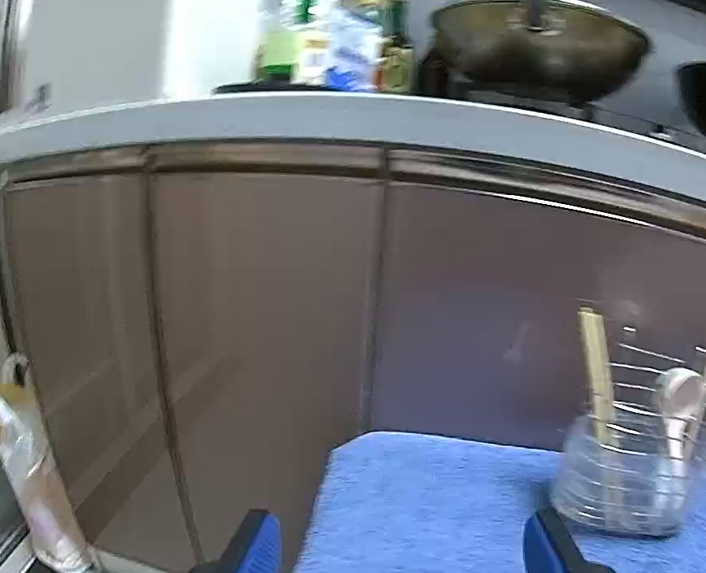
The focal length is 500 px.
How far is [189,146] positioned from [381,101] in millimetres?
201

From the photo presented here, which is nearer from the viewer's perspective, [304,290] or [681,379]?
[681,379]

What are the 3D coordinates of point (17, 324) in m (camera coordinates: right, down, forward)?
(-0.495, 0.029, 0.616)

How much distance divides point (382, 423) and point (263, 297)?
188 mm

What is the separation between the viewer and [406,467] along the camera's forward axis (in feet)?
1.513

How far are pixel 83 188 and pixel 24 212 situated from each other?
0.120 meters

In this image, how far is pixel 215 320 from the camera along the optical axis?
53.9 cm

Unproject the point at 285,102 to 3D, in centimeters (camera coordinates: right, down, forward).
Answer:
(-6.5, -17.5, 44.6)

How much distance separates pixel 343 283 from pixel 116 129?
0.308 m

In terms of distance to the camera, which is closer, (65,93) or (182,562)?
(65,93)

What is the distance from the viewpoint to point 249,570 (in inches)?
3.46

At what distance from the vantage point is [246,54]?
62.0 cm

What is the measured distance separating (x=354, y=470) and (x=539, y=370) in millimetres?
212

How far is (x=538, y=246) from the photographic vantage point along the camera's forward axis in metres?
0.440

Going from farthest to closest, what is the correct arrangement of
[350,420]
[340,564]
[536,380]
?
[350,420] → [536,380] → [340,564]

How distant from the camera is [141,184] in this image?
511 millimetres

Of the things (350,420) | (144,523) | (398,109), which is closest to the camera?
(398,109)

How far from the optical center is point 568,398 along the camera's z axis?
1.561ft

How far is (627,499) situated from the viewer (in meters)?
0.351

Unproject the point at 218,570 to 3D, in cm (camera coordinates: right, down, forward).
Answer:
(-2.8, 5.4, 8.5)

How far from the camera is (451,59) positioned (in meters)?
0.673

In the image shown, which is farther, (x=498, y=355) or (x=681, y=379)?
(x=498, y=355)

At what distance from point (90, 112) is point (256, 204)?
238 mm
